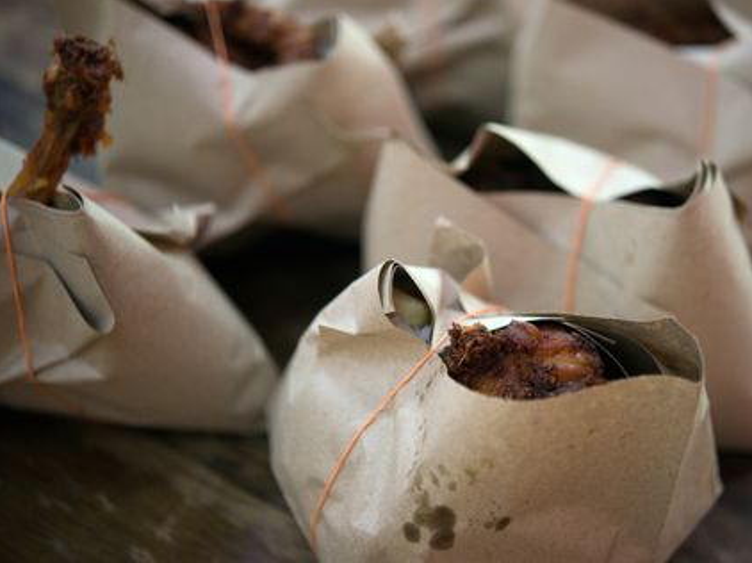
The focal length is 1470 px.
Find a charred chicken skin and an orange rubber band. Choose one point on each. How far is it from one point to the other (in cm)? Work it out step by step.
Charred chicken skin: pixel (523, 360), depth ≈ 42.4 cm
Orange rubber band: pixel (371, 421), depth ≈ 44.1 cm
Gap across the image ≈ 4.9 cm
Depth gap = 44.1 − 42.4 = 1.7 cm
Total distance = √(gap across the image² + depth gap²) = √(4.9² + 1.7²) = 5.2 cm
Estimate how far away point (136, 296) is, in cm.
47.5
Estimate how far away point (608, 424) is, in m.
0.409
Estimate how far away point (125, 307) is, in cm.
47.3
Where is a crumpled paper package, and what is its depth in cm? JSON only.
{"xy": [610, 261], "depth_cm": 49.0}
